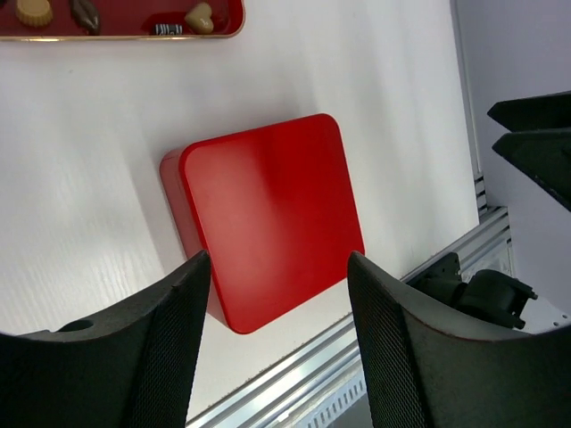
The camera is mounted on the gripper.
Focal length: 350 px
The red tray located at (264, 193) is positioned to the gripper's left.
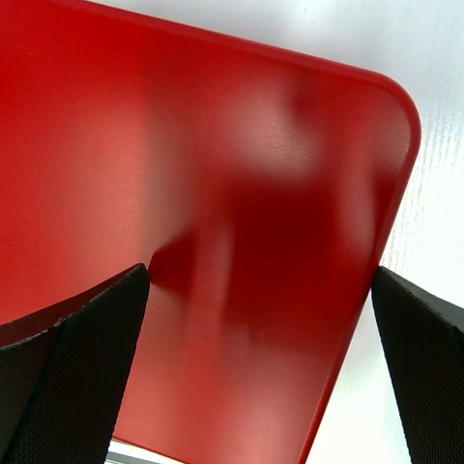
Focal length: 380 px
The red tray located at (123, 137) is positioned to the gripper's left.
